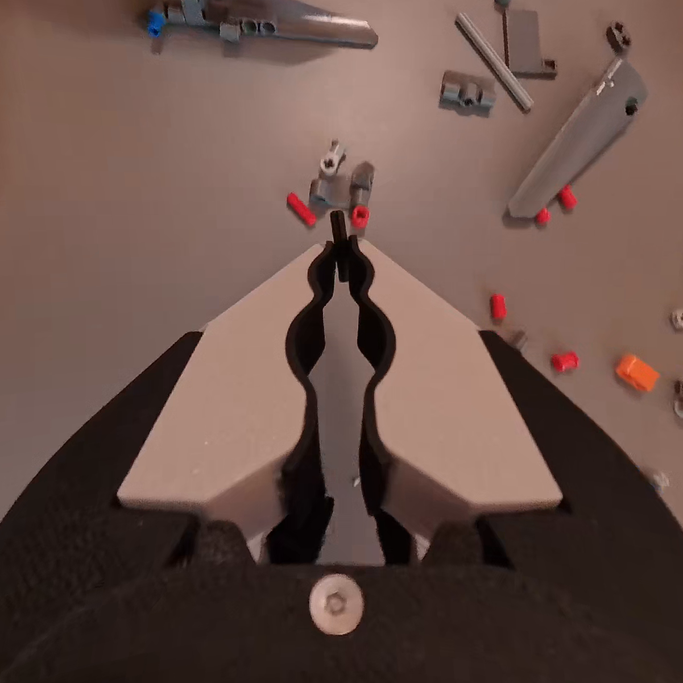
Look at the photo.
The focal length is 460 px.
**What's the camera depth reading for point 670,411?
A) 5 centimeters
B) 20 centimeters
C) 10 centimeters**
B

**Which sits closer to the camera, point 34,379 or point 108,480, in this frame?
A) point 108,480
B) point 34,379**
A

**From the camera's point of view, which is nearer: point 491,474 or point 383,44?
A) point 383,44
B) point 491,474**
B

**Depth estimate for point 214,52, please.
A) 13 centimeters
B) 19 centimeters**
B

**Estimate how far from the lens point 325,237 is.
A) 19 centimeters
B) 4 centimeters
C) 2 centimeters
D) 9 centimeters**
A

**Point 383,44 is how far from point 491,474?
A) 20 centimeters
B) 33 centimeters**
A

